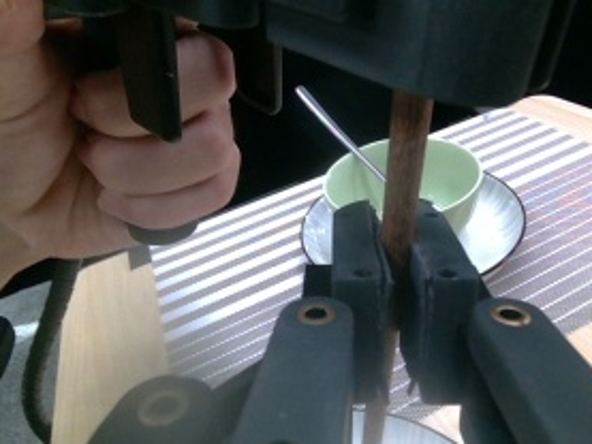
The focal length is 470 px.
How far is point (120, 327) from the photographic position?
400mm

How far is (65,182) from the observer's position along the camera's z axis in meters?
0.17

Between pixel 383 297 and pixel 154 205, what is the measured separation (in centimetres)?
10.5

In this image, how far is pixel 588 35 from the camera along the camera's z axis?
1.26 meters

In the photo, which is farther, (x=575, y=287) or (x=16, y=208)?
(x=575, y=287)

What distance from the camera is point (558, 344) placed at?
0.195 feet

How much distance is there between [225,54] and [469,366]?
115mm

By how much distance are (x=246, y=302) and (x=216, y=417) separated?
0.33 meters

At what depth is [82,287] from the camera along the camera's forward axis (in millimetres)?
460

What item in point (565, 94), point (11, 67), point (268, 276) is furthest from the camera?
point (565, 94)

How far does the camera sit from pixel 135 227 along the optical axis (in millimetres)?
171

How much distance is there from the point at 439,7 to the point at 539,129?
0.53 m

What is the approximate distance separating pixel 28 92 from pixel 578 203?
1.334 ft

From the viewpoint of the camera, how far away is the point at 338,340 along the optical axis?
64 mm

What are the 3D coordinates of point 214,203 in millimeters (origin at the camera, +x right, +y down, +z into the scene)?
(-29, -7, 172)

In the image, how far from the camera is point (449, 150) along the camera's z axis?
0.37 m

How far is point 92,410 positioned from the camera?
13.25 inches

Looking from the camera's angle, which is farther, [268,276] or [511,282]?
[268,276]

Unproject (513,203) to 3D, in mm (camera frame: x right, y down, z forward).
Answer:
(176, -15, 358)

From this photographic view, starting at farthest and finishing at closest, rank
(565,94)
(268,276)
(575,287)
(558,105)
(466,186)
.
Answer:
(565,94)
(558,105)
(268,276)
(466,186)
(575,287)

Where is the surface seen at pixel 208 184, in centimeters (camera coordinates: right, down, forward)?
(-3.0, -1.3, 16.7)

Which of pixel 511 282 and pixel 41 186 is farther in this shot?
pixel 511 282

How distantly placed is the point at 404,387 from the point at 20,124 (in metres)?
0.24
